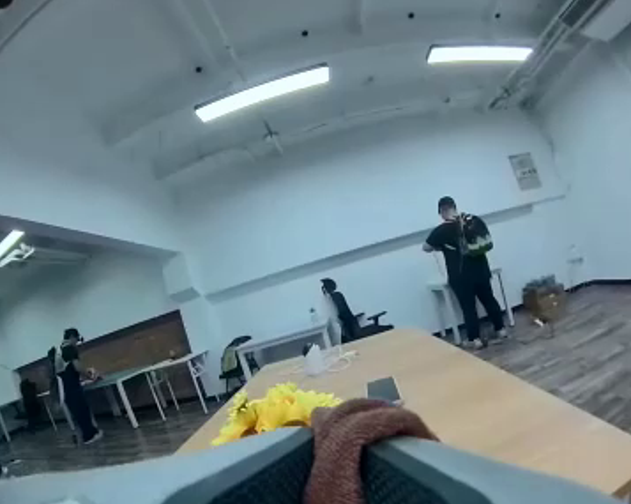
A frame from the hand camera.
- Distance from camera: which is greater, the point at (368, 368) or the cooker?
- This image doesn't seem to have a cooker in it.
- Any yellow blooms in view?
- yes
